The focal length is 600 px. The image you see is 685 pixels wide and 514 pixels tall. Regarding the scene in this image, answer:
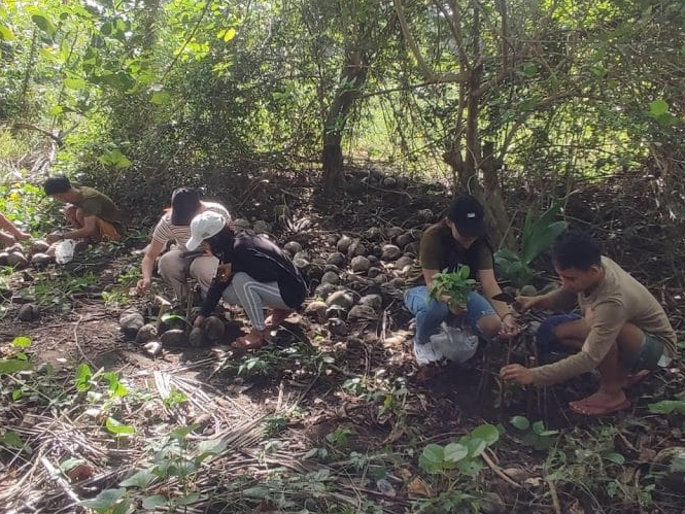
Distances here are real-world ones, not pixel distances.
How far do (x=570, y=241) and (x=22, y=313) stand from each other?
3293mm

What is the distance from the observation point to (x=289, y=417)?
2.92m

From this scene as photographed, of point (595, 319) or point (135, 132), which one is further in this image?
point (135, 132)

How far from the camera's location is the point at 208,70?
5326 millimetres

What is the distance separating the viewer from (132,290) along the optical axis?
13.9ft

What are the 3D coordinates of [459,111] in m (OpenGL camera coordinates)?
(0.80, 0.99, -4.08)

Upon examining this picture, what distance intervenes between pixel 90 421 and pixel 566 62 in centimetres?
331

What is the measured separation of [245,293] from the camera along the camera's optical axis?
142 inches

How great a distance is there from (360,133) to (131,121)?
233cm

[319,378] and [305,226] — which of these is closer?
[319,378]

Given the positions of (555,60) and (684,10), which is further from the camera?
(555,60)

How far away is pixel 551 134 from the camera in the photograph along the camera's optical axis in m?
4.01

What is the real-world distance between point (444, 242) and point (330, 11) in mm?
2527

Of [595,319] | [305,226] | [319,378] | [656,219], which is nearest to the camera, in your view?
[595,319]

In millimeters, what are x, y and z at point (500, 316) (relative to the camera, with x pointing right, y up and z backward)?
(821, -311, -3141)

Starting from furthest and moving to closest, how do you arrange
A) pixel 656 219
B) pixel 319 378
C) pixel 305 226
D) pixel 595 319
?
pixel 305 226
pixel 656 219
pixel 319 378
pixel 595 319

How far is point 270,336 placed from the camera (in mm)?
3791

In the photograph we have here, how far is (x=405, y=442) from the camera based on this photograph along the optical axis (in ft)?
9.12

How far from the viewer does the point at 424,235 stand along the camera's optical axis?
3.35 m

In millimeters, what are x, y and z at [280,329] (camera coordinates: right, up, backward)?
(-400, -465, -3873)

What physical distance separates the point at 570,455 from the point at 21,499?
2.27 metres

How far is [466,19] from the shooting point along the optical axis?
4.19 m

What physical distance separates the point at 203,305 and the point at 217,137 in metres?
2.36
